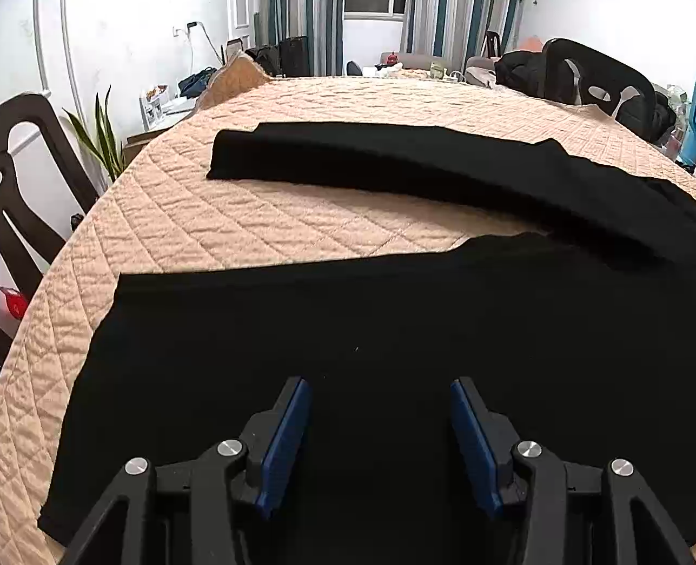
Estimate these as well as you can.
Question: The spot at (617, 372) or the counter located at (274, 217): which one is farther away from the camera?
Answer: counter located at (274, 217)

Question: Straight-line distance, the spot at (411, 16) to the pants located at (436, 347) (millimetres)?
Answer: 4424

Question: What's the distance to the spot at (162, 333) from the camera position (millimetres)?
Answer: 150

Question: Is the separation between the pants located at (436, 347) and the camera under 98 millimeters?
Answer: no

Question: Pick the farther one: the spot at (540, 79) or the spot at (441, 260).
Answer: spot at (540, 79)

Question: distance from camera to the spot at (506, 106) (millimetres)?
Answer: 461

